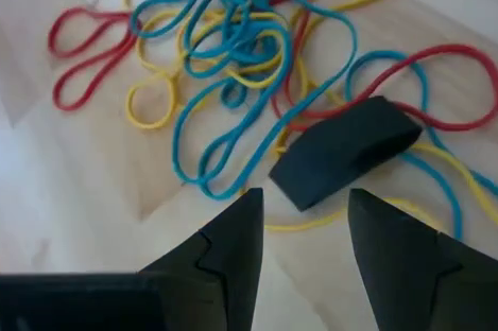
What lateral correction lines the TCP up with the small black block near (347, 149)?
0.014 metres right
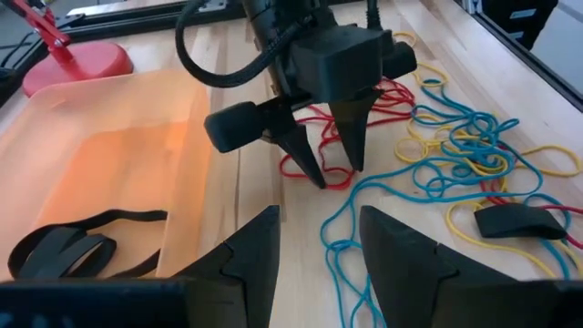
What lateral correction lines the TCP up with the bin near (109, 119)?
0.233 metres left
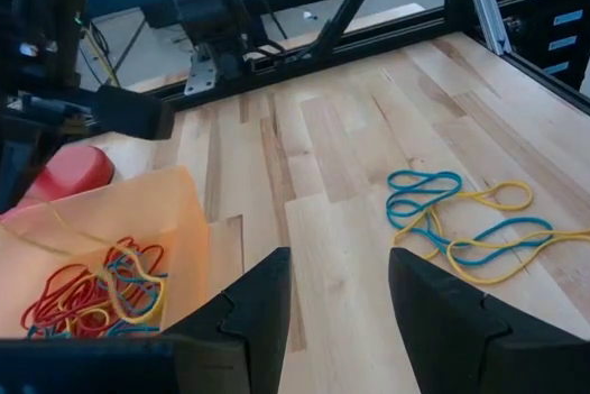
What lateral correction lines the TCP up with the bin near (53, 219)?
0.259 metres left
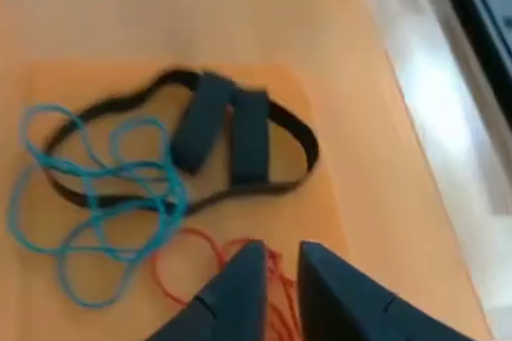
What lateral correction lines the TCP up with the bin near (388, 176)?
0.076 metres right
